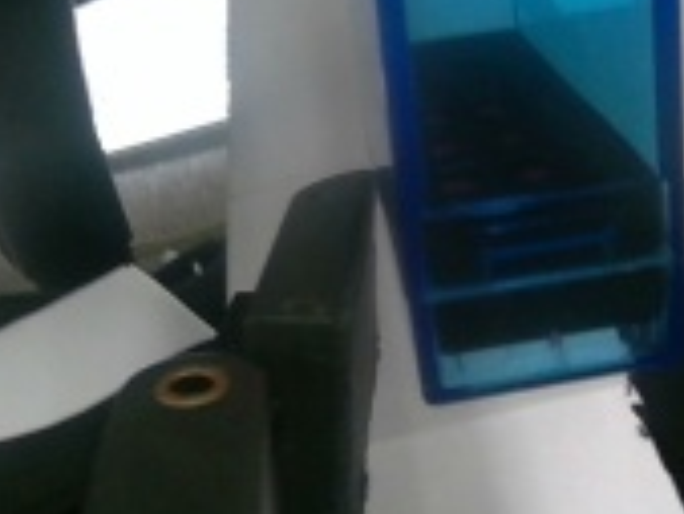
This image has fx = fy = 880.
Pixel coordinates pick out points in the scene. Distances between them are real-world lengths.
spatial distance the spot at pixel (x=261, y=220) to the spot at pixel (x=74, y=265) ... 22 cm
depth at the spot at pixel (x=261, y=220) ... 27 cm
Distance (the spot at pixel (x=139, y=188), the spot at pixel (x=572, y=418)) ... 116 cm
the spot at pixel (x=248, y=358) camera distance ... 8 cm
distance camera to the spot at pixel (x=681, y=333) ... 8 cm
measured depth of the spot at pixel (x=139, y=188) ... 130 cm
true distance the spot at pixel (x=681, y=333) to the spot at pixel (x=58, y=91) ... 37 cm
